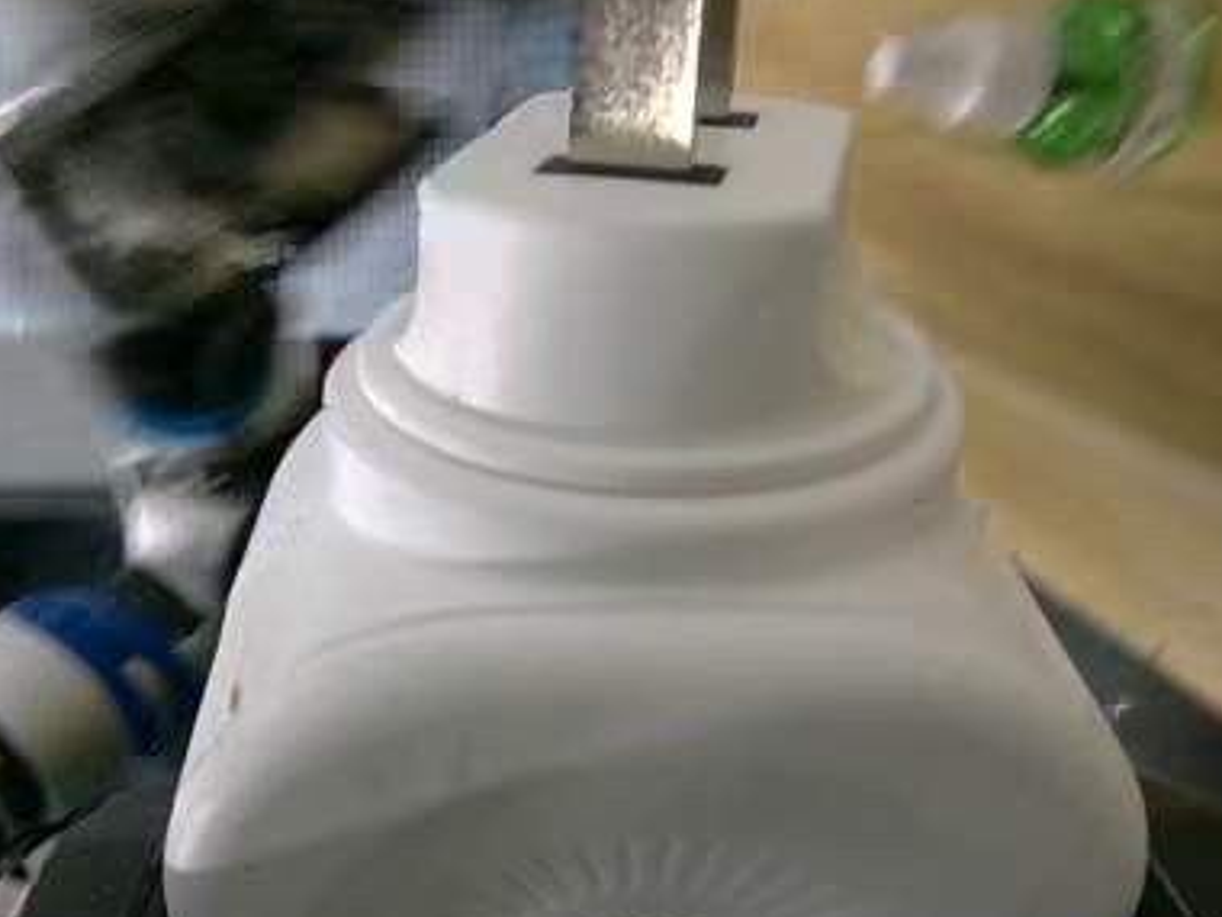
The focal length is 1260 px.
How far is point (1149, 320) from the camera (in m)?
0.335
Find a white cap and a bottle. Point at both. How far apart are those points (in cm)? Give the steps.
White cap: at (975, 72), depth ≈ 31.6 cm
Bottle: at (1091, 82), depth ≈ 31.7 cm
Offset across the image ≈ 3.0 cm
Depth offset = 31.7 − 31.6 = 0.1 cm
Straight-line distance = √(offset across the image² + depth offset²) = √(3.0² + 0.1²) = 3.0 cm
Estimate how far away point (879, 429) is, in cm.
6.7
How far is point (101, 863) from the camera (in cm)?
7.8
